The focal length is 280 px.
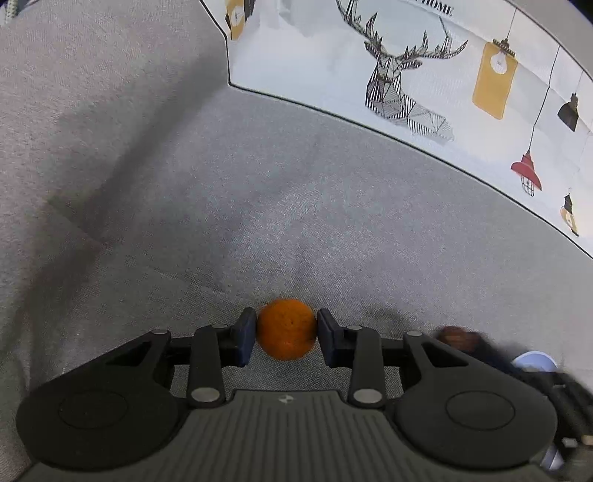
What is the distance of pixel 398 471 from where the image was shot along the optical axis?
0.118 ft

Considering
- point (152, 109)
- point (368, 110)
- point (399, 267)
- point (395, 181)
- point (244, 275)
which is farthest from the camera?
point (368, 110)

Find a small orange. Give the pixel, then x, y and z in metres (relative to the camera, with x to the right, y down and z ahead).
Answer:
(287, 328), at (-0.001, 0.042, 0.142)

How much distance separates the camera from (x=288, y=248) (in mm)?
207

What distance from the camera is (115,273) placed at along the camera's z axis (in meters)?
0.174

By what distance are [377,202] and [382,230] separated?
27 millimetres

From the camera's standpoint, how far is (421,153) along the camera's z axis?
0.891ft

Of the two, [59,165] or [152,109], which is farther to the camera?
[152,109]

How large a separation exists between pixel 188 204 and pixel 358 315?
155 mm

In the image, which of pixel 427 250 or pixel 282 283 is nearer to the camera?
pixel 282 283

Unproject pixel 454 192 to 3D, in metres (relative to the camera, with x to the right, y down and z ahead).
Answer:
(0.180, -0.062, 0.259)

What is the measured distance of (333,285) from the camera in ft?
0.662

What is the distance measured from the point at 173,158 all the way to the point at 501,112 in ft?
1.400

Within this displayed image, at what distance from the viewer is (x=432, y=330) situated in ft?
0.652

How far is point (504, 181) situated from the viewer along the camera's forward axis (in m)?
0.282

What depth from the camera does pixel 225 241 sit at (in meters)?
0.201

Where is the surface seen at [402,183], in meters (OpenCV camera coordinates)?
(0.110, -0.064, 0.250)

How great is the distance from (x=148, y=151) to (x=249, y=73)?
6.39 inches
